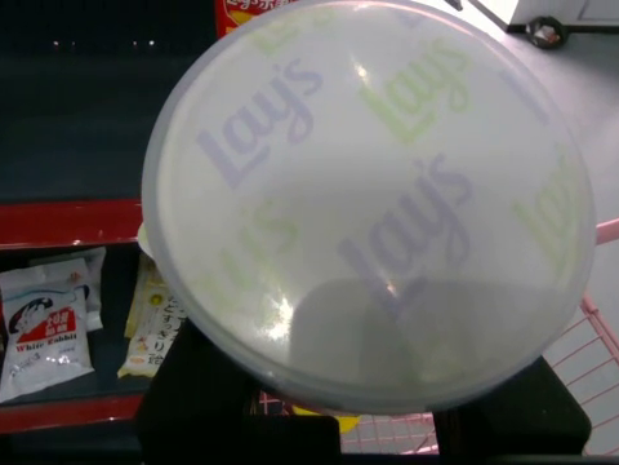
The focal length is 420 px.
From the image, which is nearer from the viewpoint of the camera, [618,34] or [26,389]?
[26,389]

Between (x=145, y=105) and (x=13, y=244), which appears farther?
(x=145, y=105)

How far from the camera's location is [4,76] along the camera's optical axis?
1.566ft

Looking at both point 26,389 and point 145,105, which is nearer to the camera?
point 145,105

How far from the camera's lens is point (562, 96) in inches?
97.12

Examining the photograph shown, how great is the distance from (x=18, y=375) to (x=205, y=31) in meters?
0.57

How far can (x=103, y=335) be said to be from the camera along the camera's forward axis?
2.245 ft

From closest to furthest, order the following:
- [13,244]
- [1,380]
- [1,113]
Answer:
1. [13,244]
2. [1,113]
3. [1,380]

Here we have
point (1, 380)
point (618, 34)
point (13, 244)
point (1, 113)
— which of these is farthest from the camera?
point (618, 34)

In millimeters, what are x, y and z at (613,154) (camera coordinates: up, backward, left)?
(384, -2112, -1490)

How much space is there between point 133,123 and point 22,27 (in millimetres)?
239

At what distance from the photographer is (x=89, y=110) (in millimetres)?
430

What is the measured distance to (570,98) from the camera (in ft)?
8.06

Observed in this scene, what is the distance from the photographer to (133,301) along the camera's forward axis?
71.2 cm

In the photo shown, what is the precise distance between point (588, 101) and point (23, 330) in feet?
9.36

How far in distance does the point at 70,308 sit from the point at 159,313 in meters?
0.14

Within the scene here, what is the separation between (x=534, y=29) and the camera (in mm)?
3030

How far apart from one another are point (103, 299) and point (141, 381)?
171 millimetres

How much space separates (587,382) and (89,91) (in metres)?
1.45

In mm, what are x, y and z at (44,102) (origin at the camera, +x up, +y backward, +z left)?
(137, -439, 280)

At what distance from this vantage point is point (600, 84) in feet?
8.44

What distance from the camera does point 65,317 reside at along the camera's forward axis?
0.66 m

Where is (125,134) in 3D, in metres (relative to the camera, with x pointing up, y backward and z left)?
(0.093, -0.401, 0.177)
